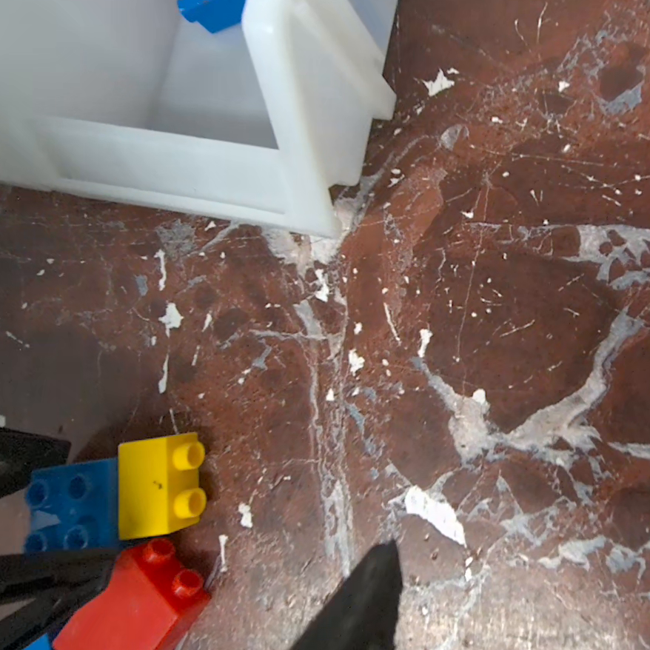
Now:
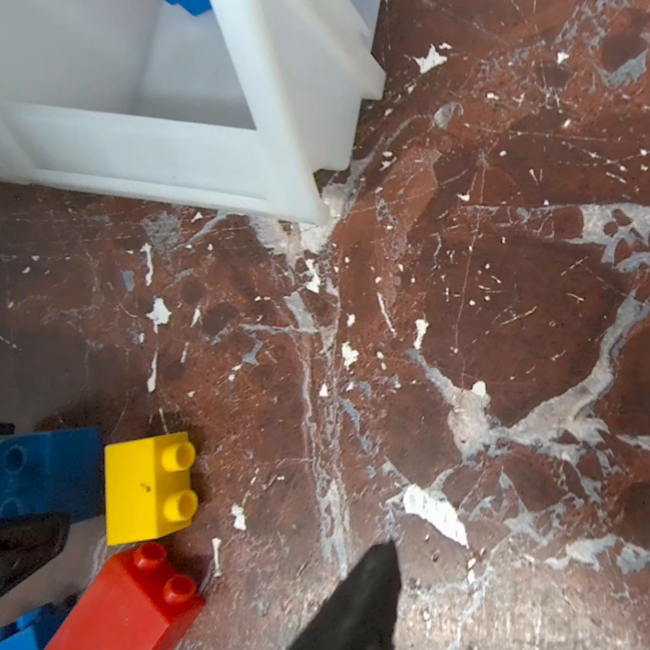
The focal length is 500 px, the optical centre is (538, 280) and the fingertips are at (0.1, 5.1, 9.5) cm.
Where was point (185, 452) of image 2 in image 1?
[195, 451]
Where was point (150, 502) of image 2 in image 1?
[162, 499]
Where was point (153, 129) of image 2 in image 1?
[178, 145]
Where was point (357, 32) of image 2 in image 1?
[371, 58]
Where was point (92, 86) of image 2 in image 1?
[112, 99]
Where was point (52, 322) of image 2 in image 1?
[66, 323]
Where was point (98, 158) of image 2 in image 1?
[122, 170]
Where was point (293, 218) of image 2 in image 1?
[307, 231]
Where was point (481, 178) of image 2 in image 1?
[485, 197]
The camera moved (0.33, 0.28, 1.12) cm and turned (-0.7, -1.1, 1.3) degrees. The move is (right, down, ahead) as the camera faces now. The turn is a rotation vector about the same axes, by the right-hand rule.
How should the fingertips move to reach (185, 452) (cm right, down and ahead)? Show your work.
Same point in image 1: (195, 451)
Lens distortion: small
Without the rotation = (195, 451) rotated by (0.7, 1.1, -1.3) degrees = (214, 450)
Parallax in x = 214 - 185 = 29 px
Pixels from centre = 214 - 538 = -324 px
Depth = (focal length * move right - pixels from centre * move ahead) / parallax = (500 * 0.33 - (-324) * 1.12) / 29 = (165 - (-362.88)) / 29 = 527.88 / 29 = 18.2 cm
Right of the camera ~ -12.9 cm
Down from the camera ~ 5.8 cm
Offset = (right, down, depth) - fingertips = (-12.9, 5.8, 18.2) - (0.1, 5.1, 9.5) = (-13.0, 0.7, 8.7) cm
Would the fingertips close on that exact spot? no
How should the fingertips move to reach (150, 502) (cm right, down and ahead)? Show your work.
Same point in image 1: (162, 499)
Lens distortion: small
Without the rotation = (162, 499) rotated by (0.7, 1.1, -1.3) degrees = (184, 497)
Parallax in x = 184 - 150 = 34 px
Pixels from centre = 184 - 538 = -354 px
Depth = (focal length * move right - pixels from centre * move ahead) / parallax = (500 * 0.33 - (-354) * 1.12) / 34 = (165 - (-396.48)) / 34 = 561.48 / 34 = 16.5 cm
Right of the camera ~ -12.8 cm
Down from the camera ~ 6.9 cm
Offset = (right, down, depth) - fingertips = (-12.8, 6.9, 16.5) - (0.1, 5.1, 9.5) = (-12.9, 1.8, 7.0) cm
Would the fingertips close on that exact spot? no
